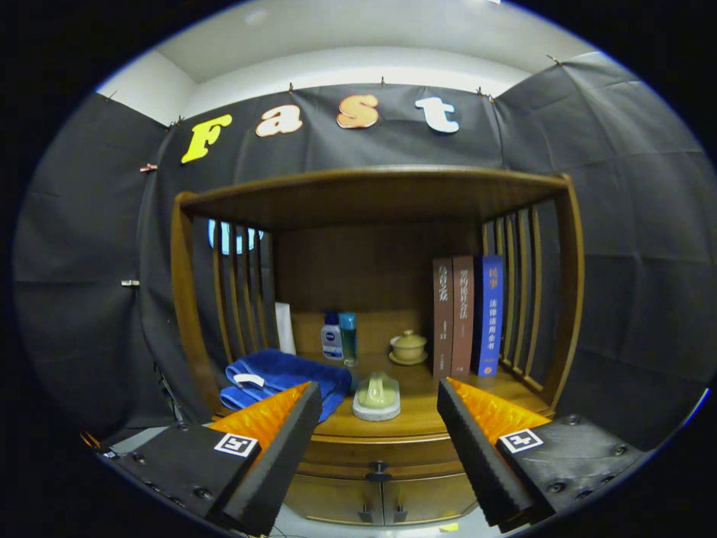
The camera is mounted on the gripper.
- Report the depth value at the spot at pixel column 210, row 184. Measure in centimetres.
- 95.1 centimetres
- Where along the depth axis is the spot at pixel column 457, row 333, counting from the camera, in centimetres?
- 42.5 centimetres
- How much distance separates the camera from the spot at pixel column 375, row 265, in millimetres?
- 606 millimetres
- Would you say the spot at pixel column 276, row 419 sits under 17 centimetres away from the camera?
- Yes
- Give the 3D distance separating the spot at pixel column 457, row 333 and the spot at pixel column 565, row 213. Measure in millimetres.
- 306 millimetres
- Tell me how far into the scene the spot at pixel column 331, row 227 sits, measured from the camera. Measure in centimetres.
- 61.3 centimetres
